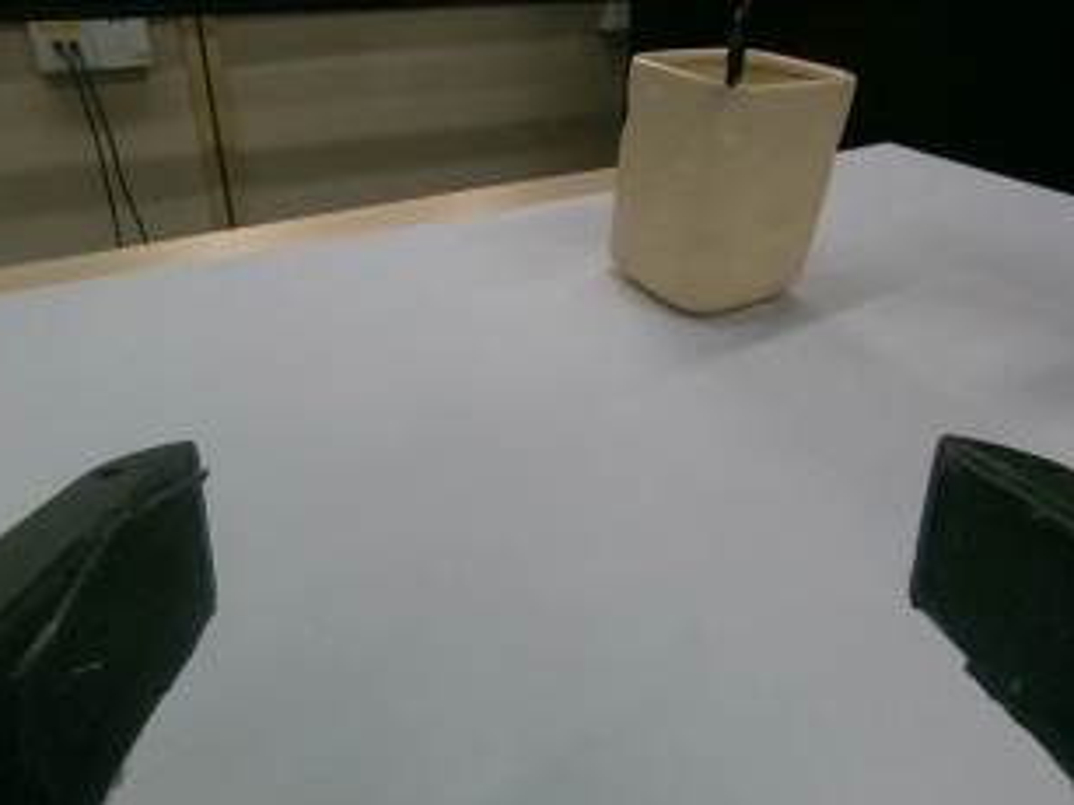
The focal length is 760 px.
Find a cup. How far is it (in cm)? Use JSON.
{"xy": [725, 148], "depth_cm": 32.2}
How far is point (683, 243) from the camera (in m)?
0.353
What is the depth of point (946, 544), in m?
0.088
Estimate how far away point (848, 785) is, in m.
0.178
